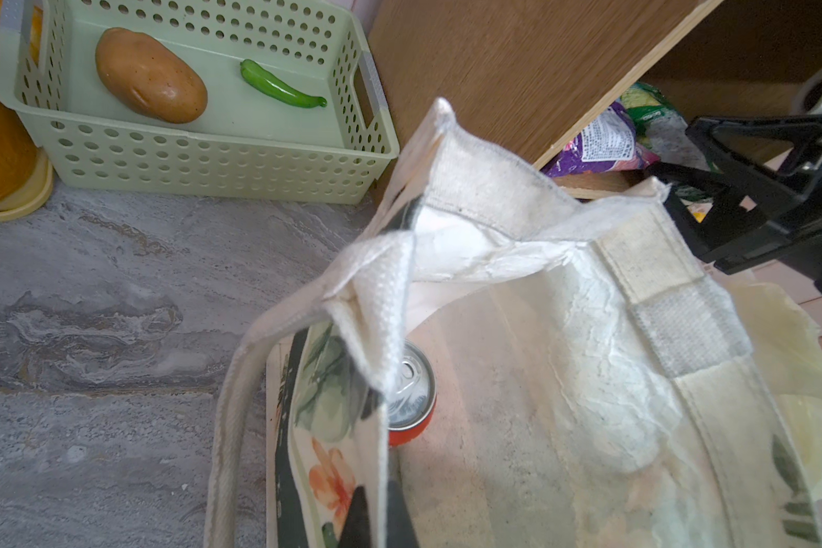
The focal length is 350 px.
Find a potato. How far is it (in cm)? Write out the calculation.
Position in the image: (149, 75)
Edge pixels: (127, 106), (170, 50)
Span in pixels = sqrt((170 - 127)**2 + (106 - 50)**2) = 71 px
Physical span ~ 6.1 cm
Depth = focal length * physical span / span in pixels = 350 * 6.1 / 71 = 30.1 cm
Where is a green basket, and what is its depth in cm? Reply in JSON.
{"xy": [209, 146], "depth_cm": 27.8}
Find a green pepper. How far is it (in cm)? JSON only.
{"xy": [282, 88], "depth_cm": 40.3}
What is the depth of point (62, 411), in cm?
23.7
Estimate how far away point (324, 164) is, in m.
0.331
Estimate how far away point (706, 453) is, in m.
0.164
